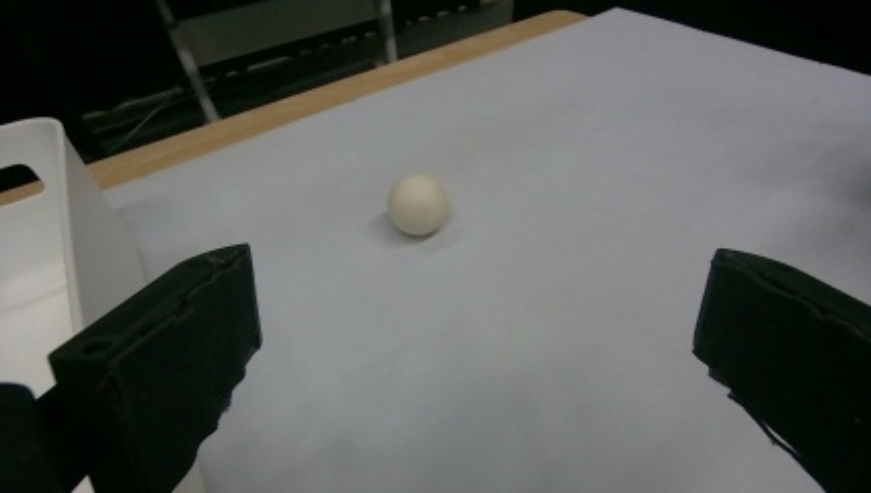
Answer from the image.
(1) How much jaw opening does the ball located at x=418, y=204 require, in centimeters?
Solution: 3.9
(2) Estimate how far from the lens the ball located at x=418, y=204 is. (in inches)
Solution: 10.8
